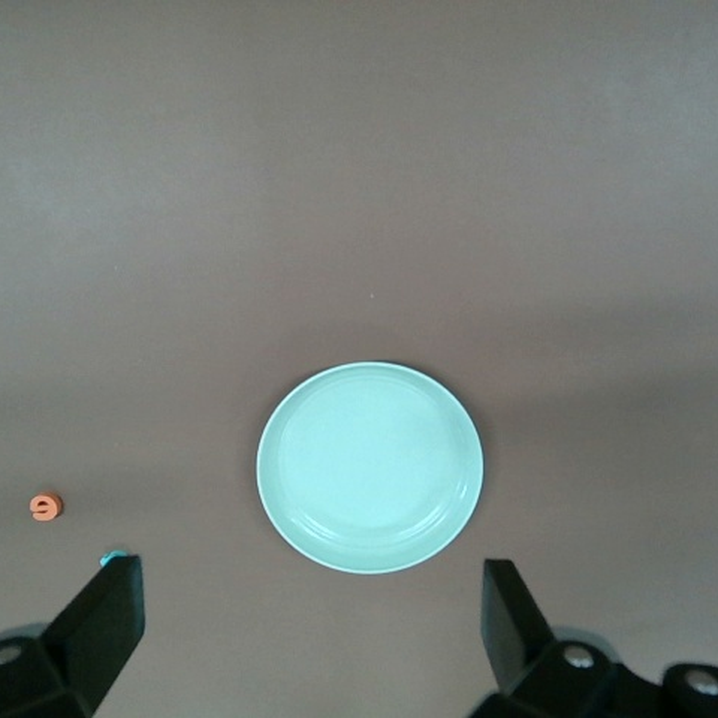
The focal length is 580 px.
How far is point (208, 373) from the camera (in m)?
0.513
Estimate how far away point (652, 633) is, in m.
0.567
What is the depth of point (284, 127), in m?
0.467
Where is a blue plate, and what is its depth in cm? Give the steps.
Pixel: (371, 452)
Endpoints: (258, 467), (482, 467)
Apparent size = 482 - 258 = 224 px
Physical size ≈ 19.7 cm
Depth = focal length × physical size / apparent size = 580 × 19.7 / 224 = 51.0 cm
